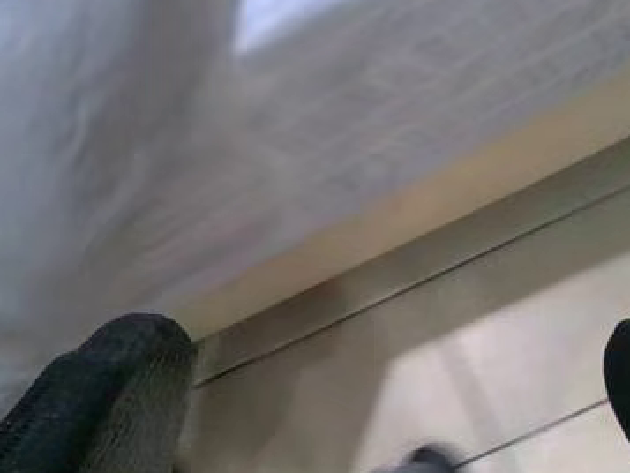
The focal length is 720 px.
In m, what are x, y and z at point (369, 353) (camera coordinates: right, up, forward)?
(0.058, -0.125, 0.746)

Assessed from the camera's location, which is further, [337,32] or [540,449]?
[540,449]

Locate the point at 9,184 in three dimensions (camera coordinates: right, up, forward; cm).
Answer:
(-14.3, 2.4, 34.5)

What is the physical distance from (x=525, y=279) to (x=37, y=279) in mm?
504

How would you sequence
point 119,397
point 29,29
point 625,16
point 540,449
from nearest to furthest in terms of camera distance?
point 119,397
point 29,29
point 625,16
point 540,449

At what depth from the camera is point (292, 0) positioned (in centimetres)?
37.2

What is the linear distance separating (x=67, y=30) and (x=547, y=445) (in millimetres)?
559

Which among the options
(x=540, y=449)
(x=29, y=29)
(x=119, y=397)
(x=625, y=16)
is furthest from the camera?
(x=540, y=449)

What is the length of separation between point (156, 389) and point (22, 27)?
290 mm

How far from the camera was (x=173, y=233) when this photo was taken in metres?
0.441

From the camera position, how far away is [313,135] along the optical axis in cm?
44.3

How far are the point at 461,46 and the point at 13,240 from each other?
0.884ft

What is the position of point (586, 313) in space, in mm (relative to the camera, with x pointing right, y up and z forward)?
(273, -77, 697)

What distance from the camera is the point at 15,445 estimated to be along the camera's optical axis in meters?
0.067

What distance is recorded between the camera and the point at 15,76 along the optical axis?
1.091ft

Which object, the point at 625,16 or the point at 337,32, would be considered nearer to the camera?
the point at 337,32

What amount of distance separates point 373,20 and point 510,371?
433mm

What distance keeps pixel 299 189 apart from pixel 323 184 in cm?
1.8

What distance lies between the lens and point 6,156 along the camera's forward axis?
13.41 inches

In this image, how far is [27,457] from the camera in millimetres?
65

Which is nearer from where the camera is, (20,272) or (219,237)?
(20,272)

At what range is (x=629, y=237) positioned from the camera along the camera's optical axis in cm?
71.0

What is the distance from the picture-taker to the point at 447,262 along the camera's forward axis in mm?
752
